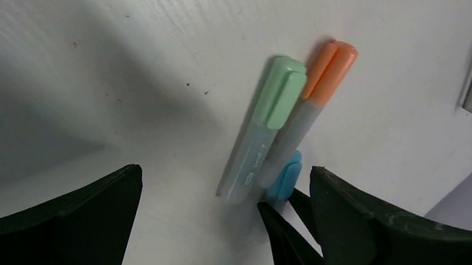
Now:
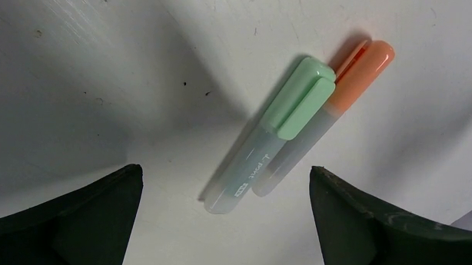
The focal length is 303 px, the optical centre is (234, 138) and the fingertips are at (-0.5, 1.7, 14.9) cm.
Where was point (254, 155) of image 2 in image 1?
[253, 147]
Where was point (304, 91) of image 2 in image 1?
[281, 85]
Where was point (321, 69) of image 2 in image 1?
[291, 64]
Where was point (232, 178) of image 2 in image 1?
[239, 170]
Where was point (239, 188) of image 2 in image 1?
[247, 178]
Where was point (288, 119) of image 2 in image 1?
[273, 111]
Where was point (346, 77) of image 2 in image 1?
[324, 75]
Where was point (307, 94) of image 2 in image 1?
[283, 88]
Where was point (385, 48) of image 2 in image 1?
[348, 48]
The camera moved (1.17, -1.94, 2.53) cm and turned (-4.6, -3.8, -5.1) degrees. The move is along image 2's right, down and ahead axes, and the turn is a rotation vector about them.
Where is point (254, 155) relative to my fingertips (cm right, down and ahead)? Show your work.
In image 1: (253, 147)
Lens distortion: small
Without the rotation = (253, 147) rotated by (4.6, 3.8, 5.1) degrees = (273, 125)
Shift in y = 125 - 155 = -30 px
Pixels from centre = 125 - 138 = -13 px
Depth = (focal length * move down - pixels from centre * move ahead) / shift = (303 * (-1.94) - (-13) * 2.53) / (-30) = (-587.82 - (-32.89)) / (-30) = -554.93 / (-30) = 18.5 cm
Right of the camera = (x - centre x) * depth / focal length = (254 - 234) * 18.5 / 303 = 1.2 cm
Down from the camera = (y - centre y) * depth / focal length = (155 - 138) * 18.5 / 303 = 1.0 cm
From the fingertips = (right, down, depth) - fingertips = (1.2, 1.0, 18.5) - (-0.5, 1.7, 14.9) = (1.7, -0.7, 3.6) cm
Would the fingertips close on that exact spot? no
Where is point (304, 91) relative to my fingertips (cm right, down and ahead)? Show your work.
In image 1: (281, 85)
Lens distortion: small
Without the rotation = (281, 85) rotated by (4.6, 3.8, 5.1) degrees = (309, 64)
Shift in y = 64 - 91 = -27 px
Pixels from centre = 64 - 138 = -74 px
Depth = (focal length * move down - pixels from centre * move ahead) / shift = (303 * (-1.94) - (-74) * 2.53) / (-27) = (-587.82 - (-187.22)) / (-27) = -400.6 / (-27) = 14.8 cm
Right of the camera = (x - centre x) * depth / focal length = (304 - 234) * 14.8 / 303 = 3.4 cm
Down from the camera = (y - centre y) * depth / focal length = (91 - 138) * 14.8 / 303 = -2.3 cm
From the fingertips = (right, down, depth) - fingertips = (3.4, -2.3, 14.8) - (-0.5, 1.7, 14.9) = (3.9, -4.0, -0.1) cm
Would the fingertips close on that exact spot? no
